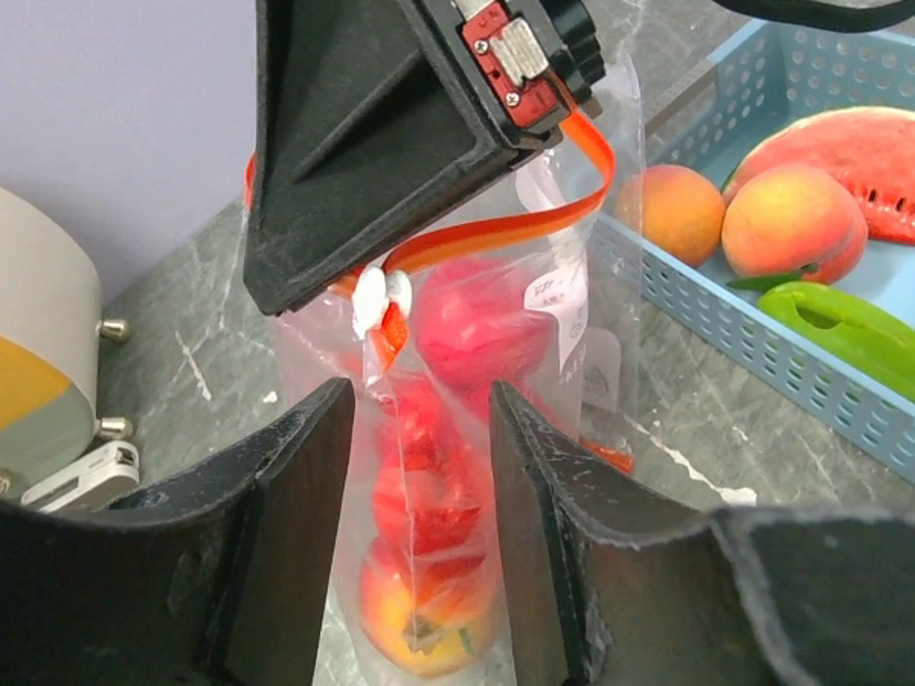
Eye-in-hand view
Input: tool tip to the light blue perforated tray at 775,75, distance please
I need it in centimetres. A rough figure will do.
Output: approximately 44 cm
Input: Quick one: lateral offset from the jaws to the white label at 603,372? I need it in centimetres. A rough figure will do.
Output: right by 10 cm
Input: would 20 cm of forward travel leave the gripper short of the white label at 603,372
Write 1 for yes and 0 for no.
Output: 0
